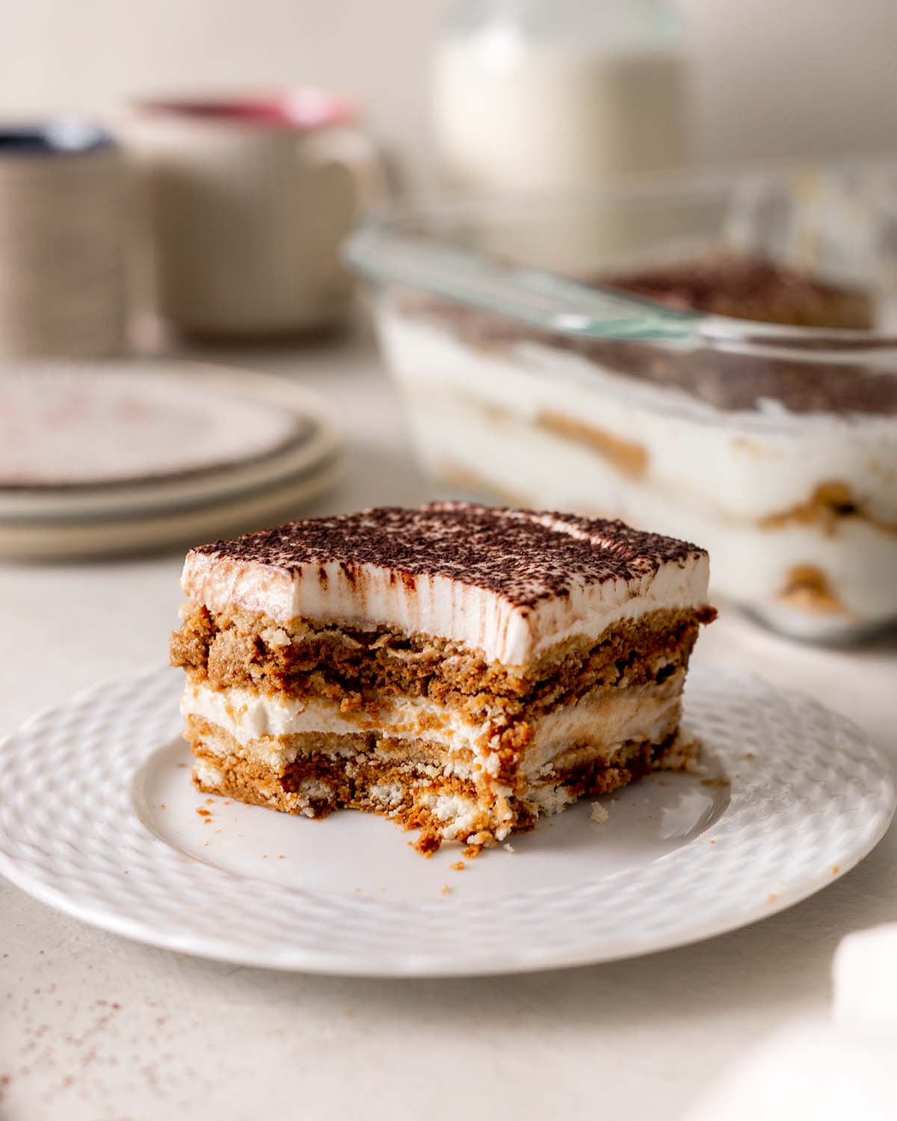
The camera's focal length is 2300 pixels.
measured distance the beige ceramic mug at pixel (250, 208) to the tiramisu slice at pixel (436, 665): 34 cm
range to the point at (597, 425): 59 cm
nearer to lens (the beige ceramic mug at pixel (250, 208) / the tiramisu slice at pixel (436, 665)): the tiramisu slice
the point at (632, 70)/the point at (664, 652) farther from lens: the point at (632, 70)
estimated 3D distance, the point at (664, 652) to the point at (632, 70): 31 cm
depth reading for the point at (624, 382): 58 cm
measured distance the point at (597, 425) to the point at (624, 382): 2 cm
